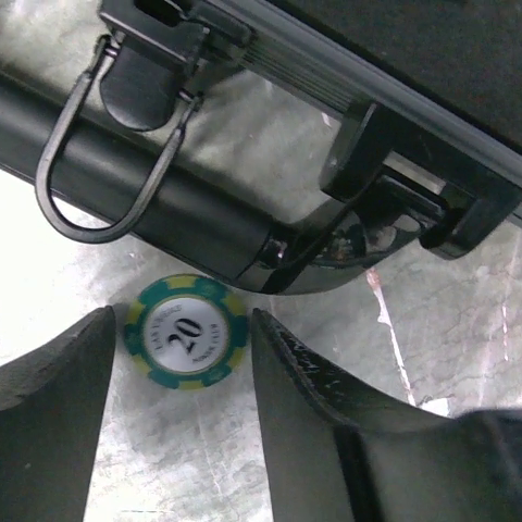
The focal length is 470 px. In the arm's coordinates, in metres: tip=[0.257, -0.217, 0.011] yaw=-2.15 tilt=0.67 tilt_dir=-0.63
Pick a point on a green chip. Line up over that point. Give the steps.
Green chip: pixel (184, 336)
Where the gripper would land: (181, 318)
Gap right in the image ≈ 0.002 m
Gap up in the image ≈ -0.006 m
Image right, in the arm's axes = (cos(yaw), sin(yaw)) = (cos(-2.15), sin(-2.15)) = (-0.547, -0.837)
Image up, in the arm's axes = (-sin(yaw), cos(yaw)) = (0.837, -0.547)
Move = gap right × image right + gap up × image up = 0.002 × (-0.547, -0.837) + (-0.006) × (0.837, -0.547) = (-0.006, 0.002) m
Target = tip + move = (0.257, -0.217) + (-0.006, 0.002) = (0.251, -0.215) m
Length of the move = √((-0.006)² + 0.002²) = 0.006 m
Lined up before moving (within 0.02 m)? 0.006 < 0.02, so yes
